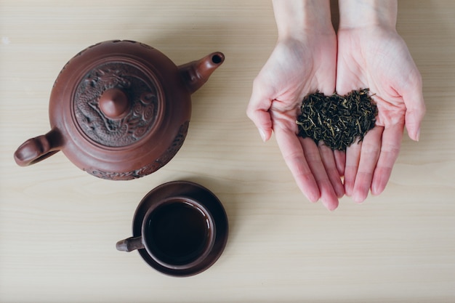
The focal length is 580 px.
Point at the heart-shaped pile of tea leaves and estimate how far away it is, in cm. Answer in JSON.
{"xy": [337, 118], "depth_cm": 55.1}
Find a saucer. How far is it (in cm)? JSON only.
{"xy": [198, 197], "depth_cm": 54.0}
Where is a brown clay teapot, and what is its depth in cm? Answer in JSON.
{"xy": [119, 110], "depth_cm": 45.7}
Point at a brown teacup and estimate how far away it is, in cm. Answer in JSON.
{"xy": [179, 229], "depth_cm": 53.7}
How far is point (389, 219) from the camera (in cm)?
56.0
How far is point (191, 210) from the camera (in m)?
0.539
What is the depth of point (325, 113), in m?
0.550
